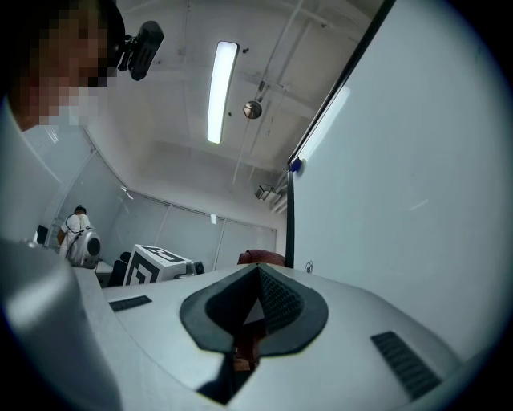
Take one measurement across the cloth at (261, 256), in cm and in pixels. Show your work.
Actual span ≈ 6.2 cm
Edge pixels: (239, 256), (285, 258)
Span in the image = √((285 - 239)² + (258 - 256)²) = 46 px
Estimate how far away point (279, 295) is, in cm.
7.2
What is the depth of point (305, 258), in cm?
12.6
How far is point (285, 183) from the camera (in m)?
2.34
